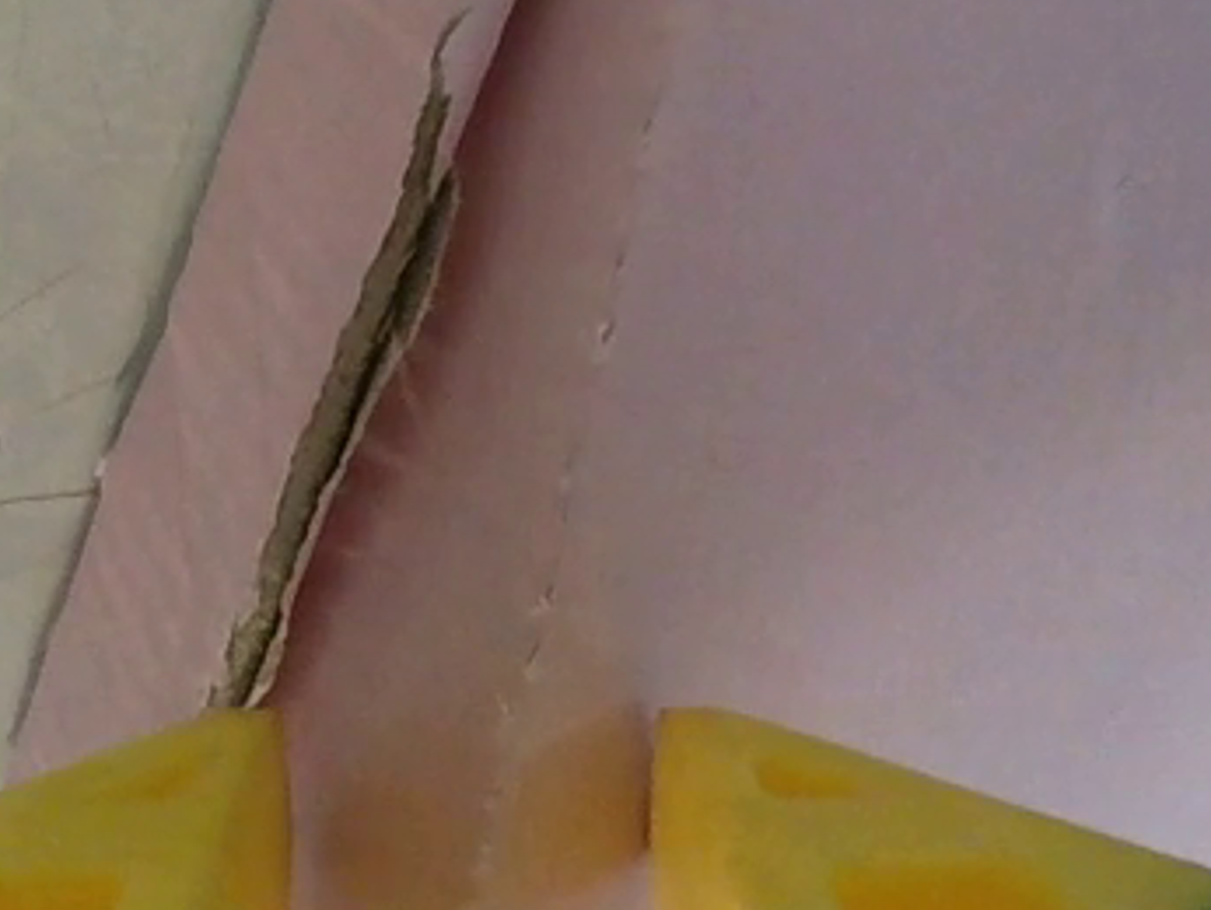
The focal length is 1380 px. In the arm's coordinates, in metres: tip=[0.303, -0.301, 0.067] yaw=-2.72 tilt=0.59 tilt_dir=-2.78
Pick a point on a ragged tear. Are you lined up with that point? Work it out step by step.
Ragged tear: at (358, 365)
Spot straight below the gripper: (471, 783)
Gap right in the image ≈ 0.002 m
Gap up in the image ≈ 0.026 m
Image right, in the arm's axes = (cos(yaw), sin(yaw)) = (cos(-2.72), sin(-2.72)) = (-0.912, -0.409)
Image up, in the arm's axes = (-sin(yaw), cos(yaw)) = (0.409, -0.912)
Move = gap right × image right + gap up × image up = 0.002 × (-0.912, -0.409) + 0.026 × (0.409, -0.912) = (0.009, -0.025) m
New position = tip + move = (0.303, -0.301) + (0.009, -0.025) = (0.312, -0.326) m
Distance to move = √(0.009² + (-0.025)²) = 0.027 m
Lined up (within 0.02 m)? 0.027 ≥ 0.02, so no
